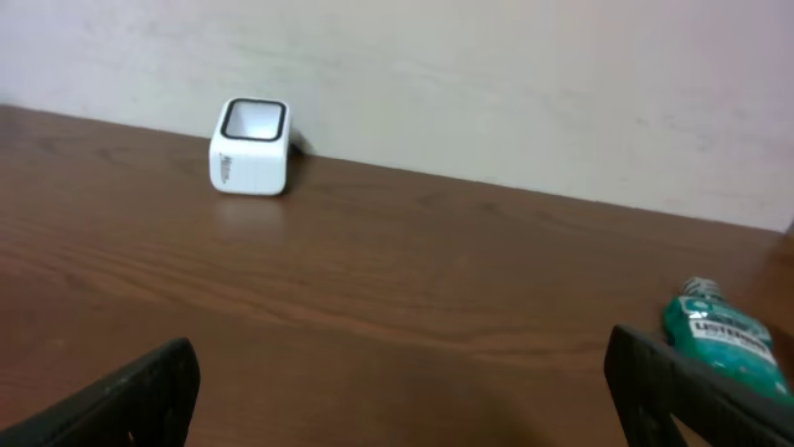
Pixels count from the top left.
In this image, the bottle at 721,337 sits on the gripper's right.
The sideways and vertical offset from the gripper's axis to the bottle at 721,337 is 25.7 cm right and 14.2 cm down.
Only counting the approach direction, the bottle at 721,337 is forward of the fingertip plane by 17.8 cm.
